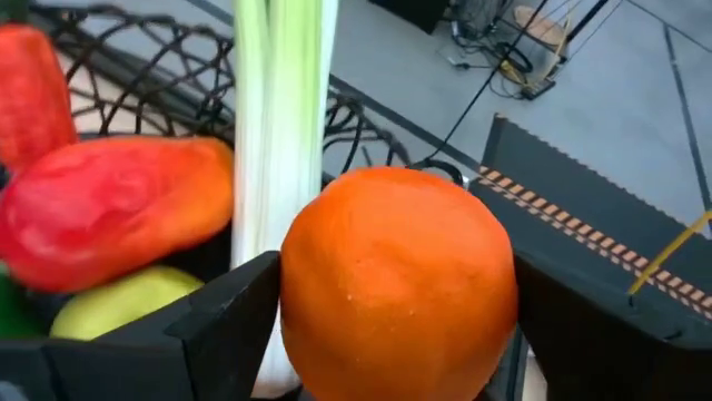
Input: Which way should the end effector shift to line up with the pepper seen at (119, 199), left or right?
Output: left
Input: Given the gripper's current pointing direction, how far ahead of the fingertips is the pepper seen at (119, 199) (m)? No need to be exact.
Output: 0.04
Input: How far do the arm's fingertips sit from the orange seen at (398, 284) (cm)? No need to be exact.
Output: 3
